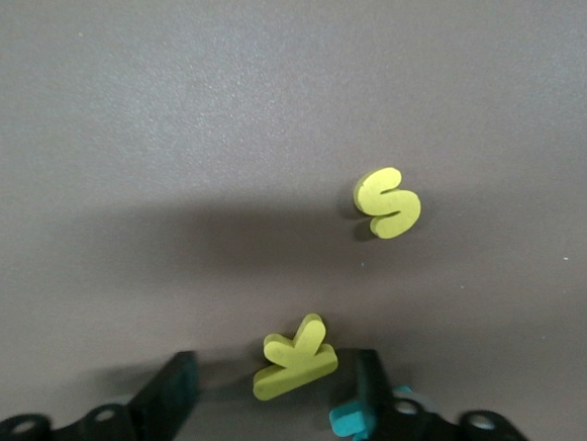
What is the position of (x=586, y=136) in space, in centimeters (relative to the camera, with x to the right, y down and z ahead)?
(11.6, -3.3, 15.2)

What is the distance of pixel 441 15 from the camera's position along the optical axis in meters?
0.141

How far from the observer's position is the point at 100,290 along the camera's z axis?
14.2cm

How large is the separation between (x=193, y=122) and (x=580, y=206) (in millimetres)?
155

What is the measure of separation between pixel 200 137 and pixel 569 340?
0.560 ft

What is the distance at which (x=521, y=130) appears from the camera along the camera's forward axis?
149 millimetres

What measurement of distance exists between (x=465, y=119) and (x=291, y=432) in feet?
0.457

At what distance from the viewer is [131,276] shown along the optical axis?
143 millimetres

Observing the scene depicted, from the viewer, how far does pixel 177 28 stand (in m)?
0.134

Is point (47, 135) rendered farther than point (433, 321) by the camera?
No

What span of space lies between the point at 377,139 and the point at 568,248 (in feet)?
0.302

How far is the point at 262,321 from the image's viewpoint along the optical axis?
14.9 cm

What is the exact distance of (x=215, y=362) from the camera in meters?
0.149

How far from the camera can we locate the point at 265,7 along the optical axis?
0.444ft

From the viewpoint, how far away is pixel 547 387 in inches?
6.43

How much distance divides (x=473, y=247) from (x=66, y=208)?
15.2 cm

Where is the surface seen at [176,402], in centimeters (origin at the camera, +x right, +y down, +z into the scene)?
(-4.1, 6.4, 13.8)

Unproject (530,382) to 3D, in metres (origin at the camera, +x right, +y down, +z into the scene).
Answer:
(0.100, 0.068, 0.162)

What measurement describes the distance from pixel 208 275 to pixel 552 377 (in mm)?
150
